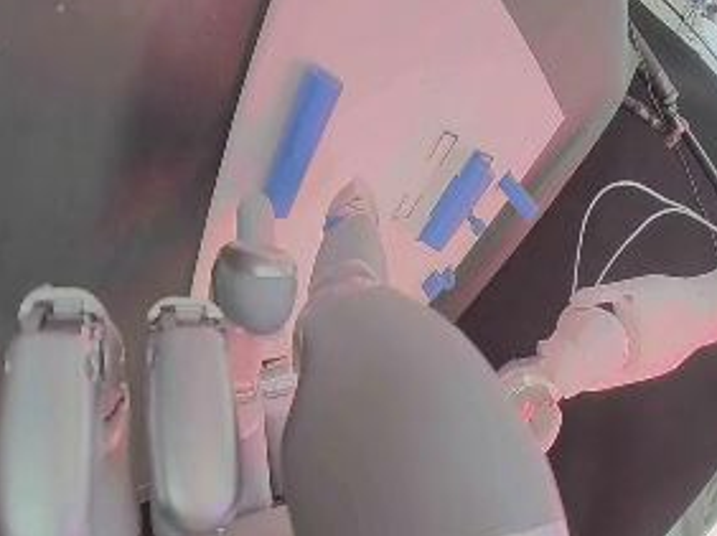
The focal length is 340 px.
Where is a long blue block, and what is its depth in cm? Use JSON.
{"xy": [476, 179], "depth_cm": 20.6}
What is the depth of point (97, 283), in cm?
12.3
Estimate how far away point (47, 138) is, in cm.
7.7
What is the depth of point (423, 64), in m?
0.146
